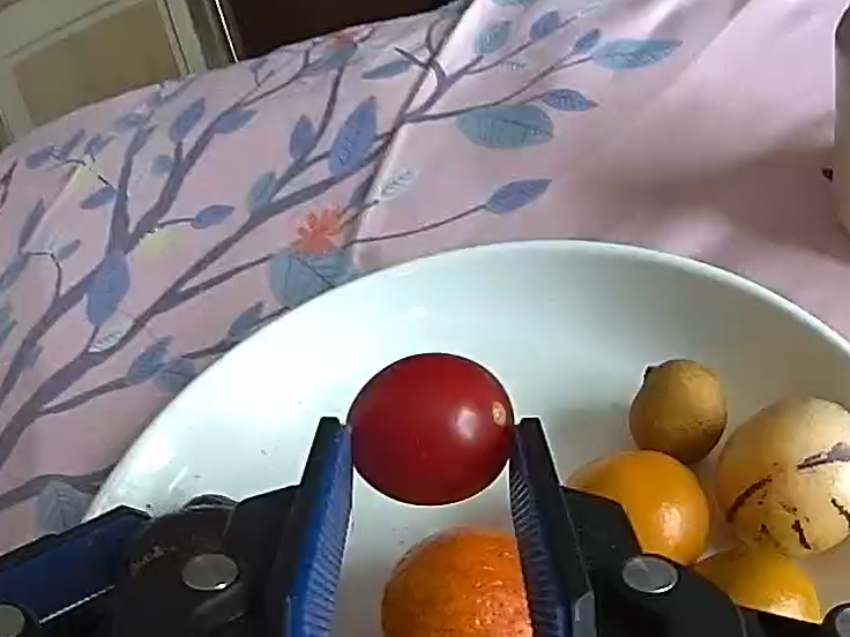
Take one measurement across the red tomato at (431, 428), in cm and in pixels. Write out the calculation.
Actual size ≈ 2.7 cm
Opposite edges: (420, 355), (444, 504)
Size in pixels = sqrt((444 - 420)^2 + (504 - 355)^2) = 151 px
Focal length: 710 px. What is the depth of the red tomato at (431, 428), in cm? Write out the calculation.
Depth = focal length * actual size / size in pixels = 710 * 2.7 / 151 = 12.7 cm
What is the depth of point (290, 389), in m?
0.238
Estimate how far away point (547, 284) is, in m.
0.225
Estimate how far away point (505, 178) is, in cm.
30.4
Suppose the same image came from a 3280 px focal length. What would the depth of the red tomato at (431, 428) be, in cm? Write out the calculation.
Depth = focal length * actual size / size in pixels = 3280 * 2.7 / 151 = 58.6 cm
